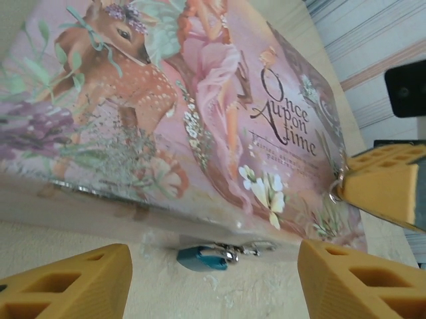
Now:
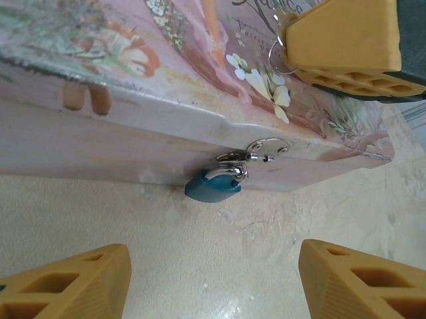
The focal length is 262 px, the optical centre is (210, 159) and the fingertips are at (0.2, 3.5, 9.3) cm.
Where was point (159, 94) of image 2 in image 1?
[185, 212]
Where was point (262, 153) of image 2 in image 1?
[253, 249]
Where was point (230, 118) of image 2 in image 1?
[234, 228]
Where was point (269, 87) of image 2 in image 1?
[269, 194]
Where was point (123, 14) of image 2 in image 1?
[168, 142]
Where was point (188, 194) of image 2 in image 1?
[180, 261]
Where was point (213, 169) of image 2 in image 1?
[209, 248]
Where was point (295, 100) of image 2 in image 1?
[288, 205]
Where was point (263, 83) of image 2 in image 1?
[264, 191]
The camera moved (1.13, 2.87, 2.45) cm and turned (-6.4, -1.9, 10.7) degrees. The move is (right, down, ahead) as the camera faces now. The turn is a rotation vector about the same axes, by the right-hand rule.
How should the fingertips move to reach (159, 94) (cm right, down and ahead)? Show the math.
Same point in image 1: (185, 212)
Lens distortion: small
With the camera's turn undone = (185, 212) rotated by (6.4, 1.9, -10.7) degrees = (201, 185)
Parallax in y = 185 − 94 = 91 px
Pixels from centre = 185 − 159 = 26 px
Depth = (focal length × move down − pixels from centre × move ahead) / parallax = (262 × 2.87 − 26 × 2.45) / 91 = (751.94 − 63.7) / 91 = 688.24 / 91 = 7.6 cm
Right of the camera = (x − centre x) × depth / focal length = (159 − 210) × 7.6 / 262 = -1.5 cm
Down from the camera = (y − centre y) × depth / focal length = (94 − 159) × 7.6 / 262 = -1.9 cm
Offset = (right, down, depth) − fingertips = (-1.5, -1.9, 7.6) − (0.2, 3.5, 9.3) = (-1.7, -5.4, -1.7) cm
If I closed now, would that point be between the fingertips? no
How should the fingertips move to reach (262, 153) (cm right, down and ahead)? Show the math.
Same point in image 1: (253, 249)
Lens distortion: small
With the camera's turn undone = (253, 249) rotated by (6.4, 1.9, -10.7) degrees = (273, 208)
Parallax in y = 208 − 153 = 55 px
Pixels from centre = 208 − 159 = 49 px
Depth = (focal length × move down − pixels from centre × move ahead) / parallax = (262 × 2.87 − 49 × 2.45) / 55 = (751.94 − 120.05) / 55 = 631.89 / 55 = 11.5 cm
Right of the camera = (x − centre x) × depth / focal length = (262 − 210) × 11.5 / 262 = 2.3 cm
Down from the camera = (y − centre y) × depth / focal length = (153 − 159) × 11.5 / 262 = -0.3 cm
Offset = (right, down, depth) − fingertips = (2.3, -0.3, 11.5) − (0.2, 3.5, 9.3) = (2.1, -3.8, 2.2) cm
If I closed now, would that point be between the fingertips? no
